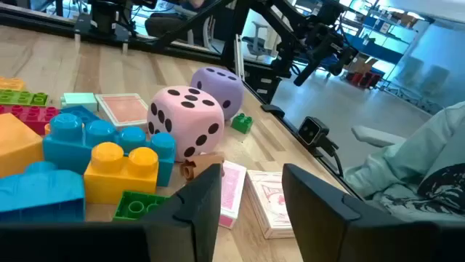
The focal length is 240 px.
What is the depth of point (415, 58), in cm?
449.8
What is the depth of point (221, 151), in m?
0.374
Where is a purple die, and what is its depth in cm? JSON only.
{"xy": [213, 80], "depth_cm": 40.7}
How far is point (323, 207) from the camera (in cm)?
6.8
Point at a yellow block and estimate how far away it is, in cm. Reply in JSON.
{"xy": [117, 173], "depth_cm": 21.5}
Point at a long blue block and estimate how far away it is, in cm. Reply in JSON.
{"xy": [42, 195], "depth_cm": 17.9}
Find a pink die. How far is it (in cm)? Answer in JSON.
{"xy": [184, 112], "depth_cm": 27.9}
